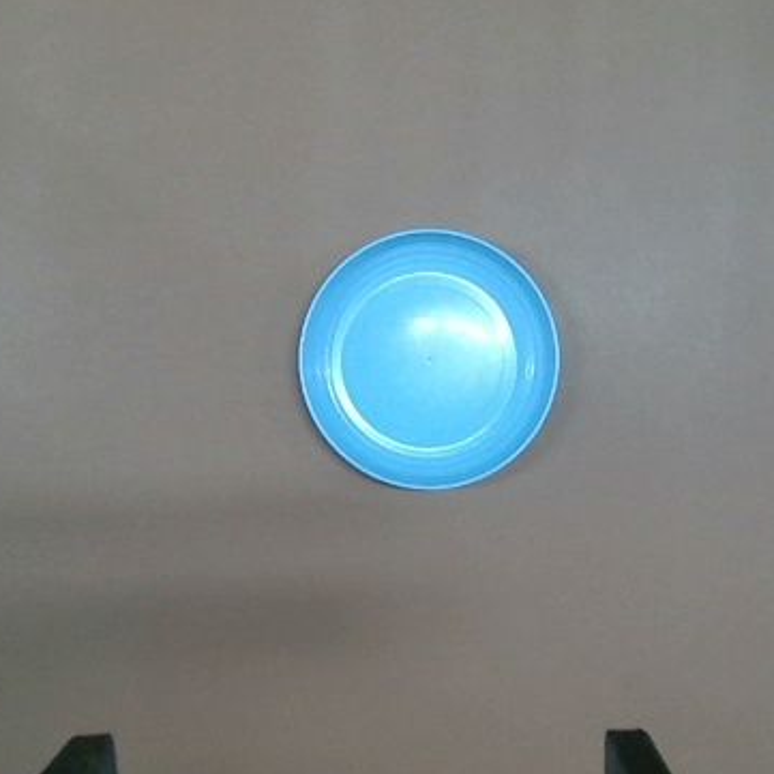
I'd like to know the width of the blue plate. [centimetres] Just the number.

19.8

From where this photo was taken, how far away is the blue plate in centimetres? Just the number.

65.0

